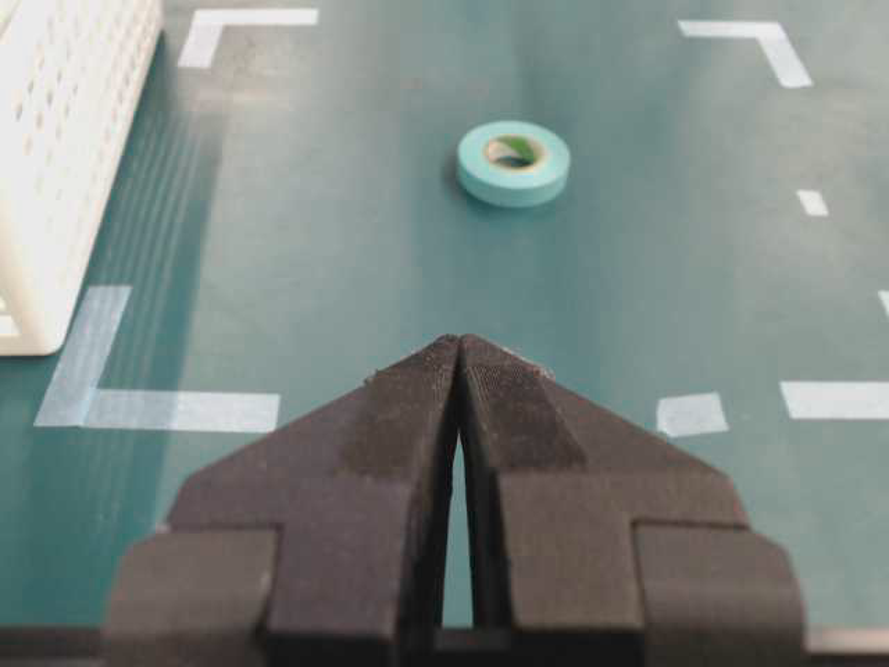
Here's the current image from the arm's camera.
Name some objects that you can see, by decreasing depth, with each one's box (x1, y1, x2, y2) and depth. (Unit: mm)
teal tape roll: [458, 121, 571, 207], 431 mm
white plastic basket: [0, 0, 163, 356], 347 mm

